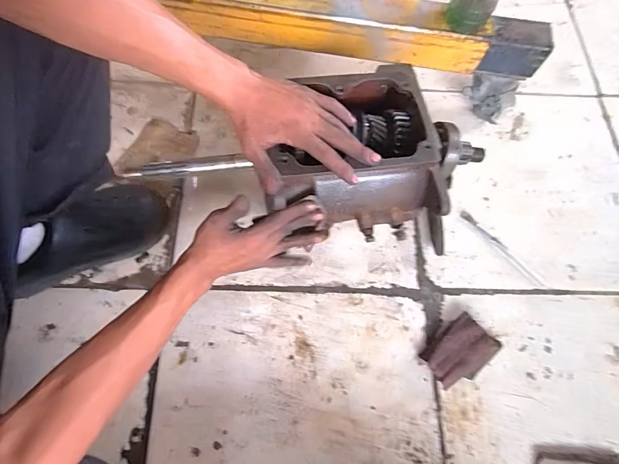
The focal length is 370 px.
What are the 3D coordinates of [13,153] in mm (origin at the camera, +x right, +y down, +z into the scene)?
(-297, -79, 359)

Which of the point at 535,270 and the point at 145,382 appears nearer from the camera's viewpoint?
the point at 145,382

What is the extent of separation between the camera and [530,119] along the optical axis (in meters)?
0.739

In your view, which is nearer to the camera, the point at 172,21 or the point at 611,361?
the point at 172,21

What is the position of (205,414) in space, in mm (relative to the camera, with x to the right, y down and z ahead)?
(-145, 253, 511)

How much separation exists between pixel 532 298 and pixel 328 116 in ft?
1.461

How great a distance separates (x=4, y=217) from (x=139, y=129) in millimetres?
339

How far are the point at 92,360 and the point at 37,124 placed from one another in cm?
23.9

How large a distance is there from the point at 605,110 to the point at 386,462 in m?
0.768

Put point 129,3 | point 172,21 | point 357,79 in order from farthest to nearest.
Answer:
1. point 357,79
2. point 172,21
3. point 129,3

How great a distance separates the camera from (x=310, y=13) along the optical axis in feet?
1.907

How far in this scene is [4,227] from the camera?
0.376 metres

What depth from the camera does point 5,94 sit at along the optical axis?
33.0 cm

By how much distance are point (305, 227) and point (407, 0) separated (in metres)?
0.414

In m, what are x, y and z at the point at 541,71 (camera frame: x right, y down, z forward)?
(0.465, -0.323, 0.775)

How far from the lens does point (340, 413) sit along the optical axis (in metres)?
0.525

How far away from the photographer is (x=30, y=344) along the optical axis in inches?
20.59

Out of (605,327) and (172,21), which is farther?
(605,327)

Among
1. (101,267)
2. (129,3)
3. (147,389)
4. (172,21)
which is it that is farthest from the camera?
(101,267)

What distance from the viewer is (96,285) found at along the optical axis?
1.850 ft

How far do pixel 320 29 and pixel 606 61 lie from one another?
2.097ft

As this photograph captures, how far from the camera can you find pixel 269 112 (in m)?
0.402

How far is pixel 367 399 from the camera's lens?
0.535m
